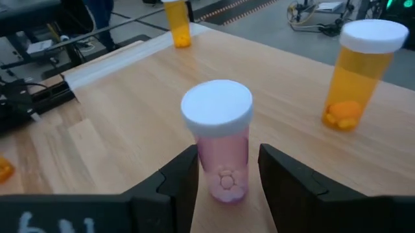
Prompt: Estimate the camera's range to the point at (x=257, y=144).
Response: About 137 millimetres.

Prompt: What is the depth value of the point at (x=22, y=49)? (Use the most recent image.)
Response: About 2683 millimetres.

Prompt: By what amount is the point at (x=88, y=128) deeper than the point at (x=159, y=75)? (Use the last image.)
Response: About 184 millimetres.

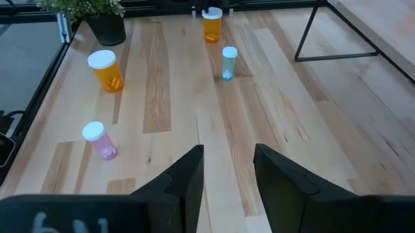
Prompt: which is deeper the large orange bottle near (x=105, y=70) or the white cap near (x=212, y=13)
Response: The white cap.

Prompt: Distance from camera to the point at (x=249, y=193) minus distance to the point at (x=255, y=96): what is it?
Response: About -114 millimetres.

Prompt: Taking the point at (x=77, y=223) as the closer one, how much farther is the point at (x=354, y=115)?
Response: About 331 millimetres.

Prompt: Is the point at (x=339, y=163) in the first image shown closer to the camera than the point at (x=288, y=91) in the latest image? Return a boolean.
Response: True

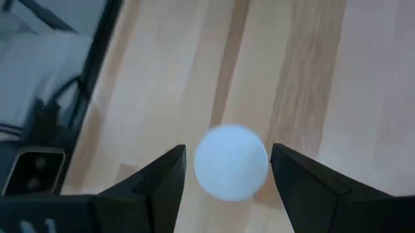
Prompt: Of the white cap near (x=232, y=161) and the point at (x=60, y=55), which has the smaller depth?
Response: The white cap near (x=232, y=161).

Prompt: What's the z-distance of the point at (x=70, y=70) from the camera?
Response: About 213 millimetres.

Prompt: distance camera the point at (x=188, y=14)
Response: About 204 millimetres.

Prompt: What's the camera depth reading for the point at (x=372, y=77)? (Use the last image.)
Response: About 170 millimetres.

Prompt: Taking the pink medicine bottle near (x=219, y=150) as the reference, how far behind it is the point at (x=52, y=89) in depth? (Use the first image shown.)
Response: About 408 millimetres.

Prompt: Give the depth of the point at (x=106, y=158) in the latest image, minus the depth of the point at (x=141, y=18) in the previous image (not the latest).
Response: -380 millimetres.

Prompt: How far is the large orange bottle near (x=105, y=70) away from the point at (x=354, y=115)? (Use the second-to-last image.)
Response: About 438 millimetres.

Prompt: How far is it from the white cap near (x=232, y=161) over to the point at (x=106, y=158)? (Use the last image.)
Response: About 146 millimetres.

